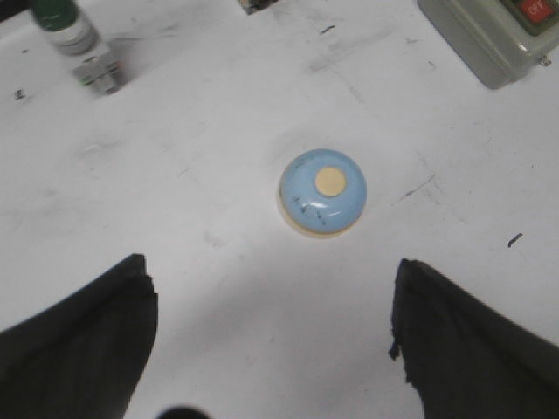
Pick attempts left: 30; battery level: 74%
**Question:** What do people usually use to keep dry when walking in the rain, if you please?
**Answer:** An umbrella or raincoat

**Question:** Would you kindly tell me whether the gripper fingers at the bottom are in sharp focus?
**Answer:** No, the gripper fingers look dark and blurry.

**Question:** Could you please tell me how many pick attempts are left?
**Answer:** There are 30 pick attempts left.

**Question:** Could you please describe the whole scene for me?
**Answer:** A pale, scuffed surface is seen from above, with a round light blue object with a cream centre resting near the middle. Parts of other items show along the top edge, including a grey case with a red part at the right and a green and metallic item at the left. Two dark, blurry gripper fingers reach in from the bottom.

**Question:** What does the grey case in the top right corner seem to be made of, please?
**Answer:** It seems to be made of plastic.

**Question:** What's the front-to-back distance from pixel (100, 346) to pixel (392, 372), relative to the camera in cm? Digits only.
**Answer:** 20.0

